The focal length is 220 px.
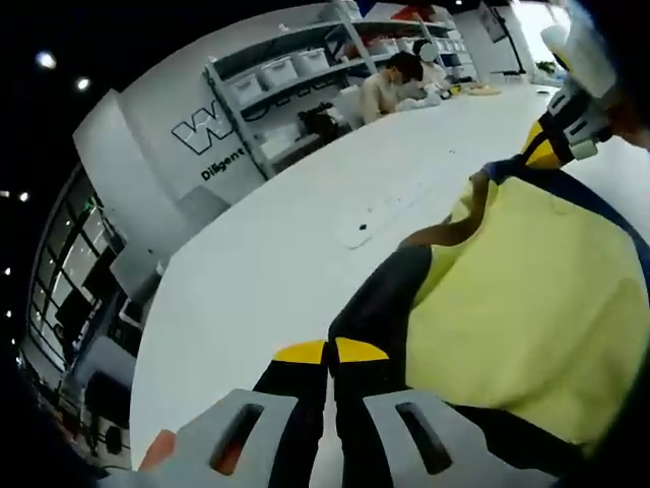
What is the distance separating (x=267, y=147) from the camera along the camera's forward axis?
1619 millimetres

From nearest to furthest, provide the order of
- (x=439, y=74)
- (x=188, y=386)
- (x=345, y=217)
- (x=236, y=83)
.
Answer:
1. (x=188, y=386)
2. (x=345, y=217)
3. (x=439, y=74)
4. (x=236, y=83)

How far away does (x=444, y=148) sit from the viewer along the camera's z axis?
12.95 inches

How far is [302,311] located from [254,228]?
278 millimetres

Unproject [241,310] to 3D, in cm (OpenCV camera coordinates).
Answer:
(-10.7, 8.0, 23.6)

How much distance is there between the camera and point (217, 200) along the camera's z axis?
162.2 centimetres

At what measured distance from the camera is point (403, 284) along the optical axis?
0.459 feet

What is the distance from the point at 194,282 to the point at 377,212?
1.202 ft

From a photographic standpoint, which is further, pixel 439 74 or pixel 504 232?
pixel 439 74

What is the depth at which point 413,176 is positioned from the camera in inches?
11.69

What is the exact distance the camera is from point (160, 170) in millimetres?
1632

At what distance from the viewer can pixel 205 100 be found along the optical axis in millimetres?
1615

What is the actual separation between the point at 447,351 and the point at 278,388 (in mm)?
101

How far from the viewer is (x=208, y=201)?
153.8cm

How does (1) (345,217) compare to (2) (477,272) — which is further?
(1) (345,217)

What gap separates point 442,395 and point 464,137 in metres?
0.441

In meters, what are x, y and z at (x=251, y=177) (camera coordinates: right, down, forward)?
(-0.849, -0.719, 2.154)

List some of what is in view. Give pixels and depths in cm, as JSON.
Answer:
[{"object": "garment", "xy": [508, 305], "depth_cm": 10.0}]
